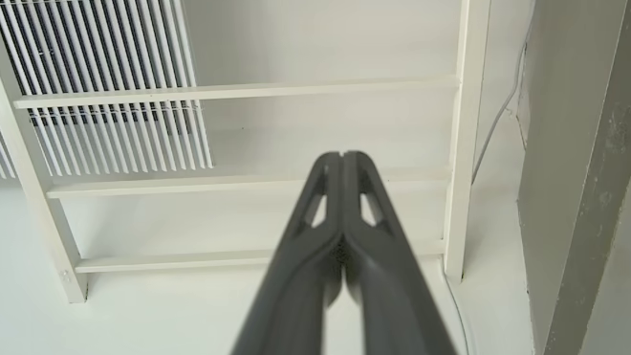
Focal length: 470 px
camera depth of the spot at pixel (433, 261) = 105.0 cm
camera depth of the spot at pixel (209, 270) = 107.9 cm
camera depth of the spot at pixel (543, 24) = 85.4 cm
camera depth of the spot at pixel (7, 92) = 84.4 cm
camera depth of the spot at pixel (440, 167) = 92.5 cm
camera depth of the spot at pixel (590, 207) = 77.9 cm
